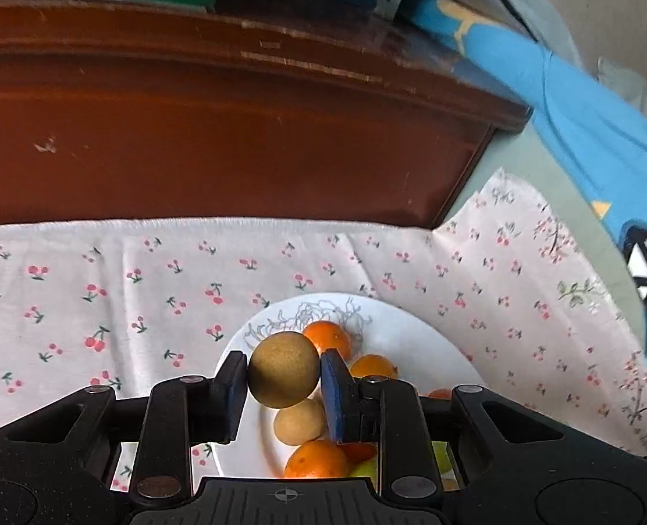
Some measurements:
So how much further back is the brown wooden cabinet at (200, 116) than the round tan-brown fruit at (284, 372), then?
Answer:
The brown wooden cabinet at (200, 116) is farther by 4.7 in.
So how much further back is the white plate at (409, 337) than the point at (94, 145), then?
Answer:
The white plate at (409, 337) is farther by 2.8 in.
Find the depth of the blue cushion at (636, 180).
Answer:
About 11.1 in from the camera.
